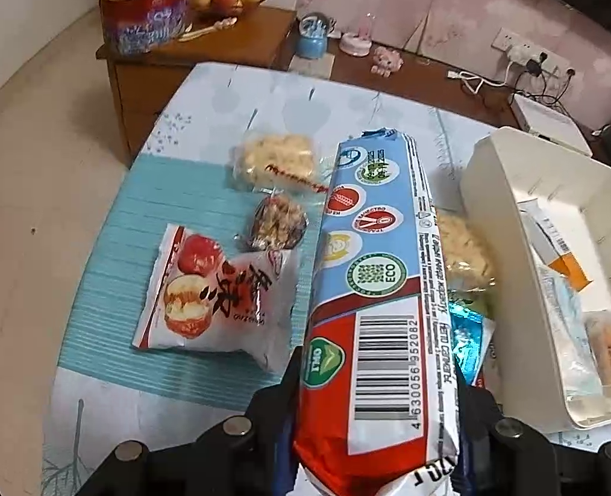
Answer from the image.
farther from camera: the counter near (87, 434) or the long biscuit pack near (379, 289)?
=> counter
farther from camera: the surface at (120, 291) or the surface at (392, 436)?
=> surface at (120, 291)
farther from camera: the surface at (332, 90) or the surface at (175, 165)?
=> surface at (332, 90)
farther from camera: the surface at (75, 312) or the surface at (178, 12)?
=> surface at (178, 12)
Depth estimate for the surface at (137, 139), please. In mm, please. Digits only.
=> 1091
